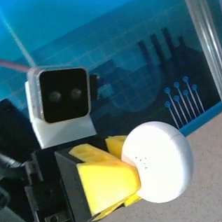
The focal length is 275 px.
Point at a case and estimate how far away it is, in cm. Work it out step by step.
Pixel: (159, 162)
Opposite edges: (142, 124), (177, 197)
Size in pixels = √((177 - 142)² + (197 - 124)²) = 81 px
True size ≈ 4.7 cm
Distance = focal length · true size / size in pixels = 275 · 4.7 / 81 = 16.0 cm
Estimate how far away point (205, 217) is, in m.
0.531
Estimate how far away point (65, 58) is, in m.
0.721
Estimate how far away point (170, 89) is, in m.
0.871
